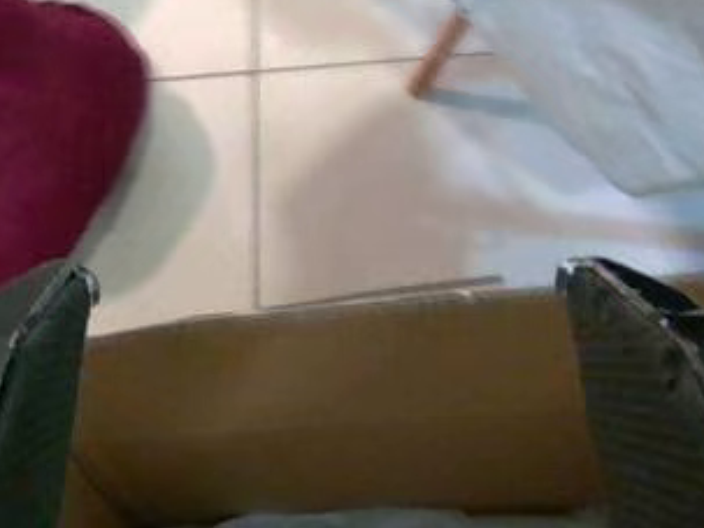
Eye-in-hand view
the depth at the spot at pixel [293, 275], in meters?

0.905 meters.

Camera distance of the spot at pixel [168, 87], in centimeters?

Close to 101.2 centimeters.

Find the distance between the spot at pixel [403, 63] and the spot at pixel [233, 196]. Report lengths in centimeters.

Somewhere around 23.7 centimeters.

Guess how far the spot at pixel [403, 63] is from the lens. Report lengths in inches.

Estimated at 39.9 inches.

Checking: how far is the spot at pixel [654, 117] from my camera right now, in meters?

Approximately 0.696 meters.

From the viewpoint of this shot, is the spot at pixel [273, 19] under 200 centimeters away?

yes

